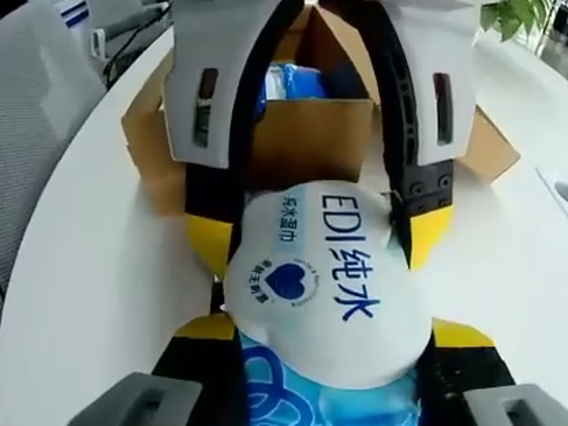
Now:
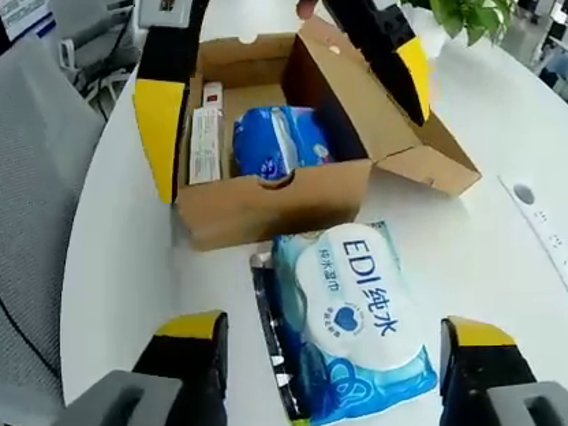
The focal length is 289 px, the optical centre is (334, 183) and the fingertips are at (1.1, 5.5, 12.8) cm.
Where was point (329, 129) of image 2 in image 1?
[333, 90]
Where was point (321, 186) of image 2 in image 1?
[305, 125]
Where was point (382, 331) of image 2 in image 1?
[347, 312]
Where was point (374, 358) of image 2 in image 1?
[320, 358]
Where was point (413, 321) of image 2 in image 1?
[403, 309]
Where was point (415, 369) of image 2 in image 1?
[399, 400]
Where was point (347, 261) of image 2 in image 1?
[320, 213]
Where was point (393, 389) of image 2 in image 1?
out of view
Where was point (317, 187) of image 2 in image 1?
[299, 126]
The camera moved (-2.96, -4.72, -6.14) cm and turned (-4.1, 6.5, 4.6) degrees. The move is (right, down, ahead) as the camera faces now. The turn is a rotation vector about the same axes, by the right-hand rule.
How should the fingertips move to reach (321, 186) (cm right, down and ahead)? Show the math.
In image 1: (305, 125)
Lens distortion: small
With the camera's turn undone = (305, 125) rotated by (4.1, -6.5, -4.6) degrees = (265, 106)
Parallax in y = 106 − 186 = -80 px
Pixels from centre = 106 − 183 = -77 px
Depth = (focal length × move down − pixels from centre × move ahead) / parallax = (289 × (-4.72) − (-77) × (-6.14)) / (-80) = (-1364.08 − 472.78) / (-80) = -1836.86 / (-80) = 23.0 cm
Right of the camera = (x − centre x) × depth / focal length = (321 − 334) × 23.0 / 289 = -1.0 cm
Down from the camera = (y − centre y) × depth / focal length = (186 − 183) × 23.0 / 289 = 0.2 cm
From the fingertips = (right, down, depth) − fingertips = (-1.0, 0.2, 23.0) − (1.1, 5.5, 12.8) = (-2.1, -5.3, 10.2) cm
Is that point where the fingertips would close? no
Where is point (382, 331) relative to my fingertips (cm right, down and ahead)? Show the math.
In image 1: (347, 312)
Lens distortion: too large to triangulate
Estimated depth ≈ 15.8 cm
Right of the camera ≈ 2.9 cm
Down from the camera ≈ 9.0 cm
From the fingertips = (right, down, depth) − fingertips = (2.9, 9.0, 15.8) − (1.1, 5.5, 12.8) = (1.8, 3.5, 3.0) cm
Is that point where the fingertips would close? no
